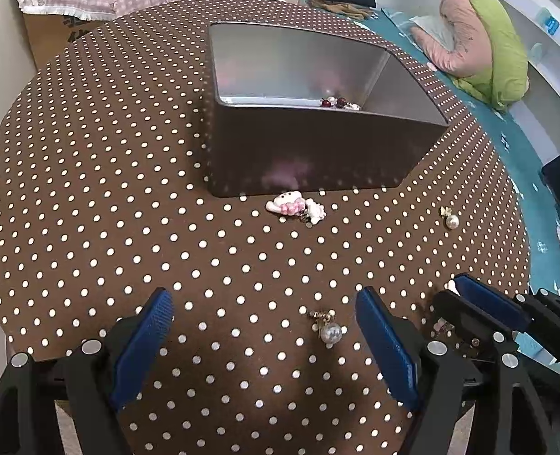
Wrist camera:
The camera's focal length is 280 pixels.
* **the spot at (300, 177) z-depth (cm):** 16.5
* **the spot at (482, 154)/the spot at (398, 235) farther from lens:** spot at (482, 154)
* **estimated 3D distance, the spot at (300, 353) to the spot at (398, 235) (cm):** 10.5
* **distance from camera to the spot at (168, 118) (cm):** 18.5
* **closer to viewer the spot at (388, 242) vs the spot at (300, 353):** spot at (300, 353)
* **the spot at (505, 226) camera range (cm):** 22.6
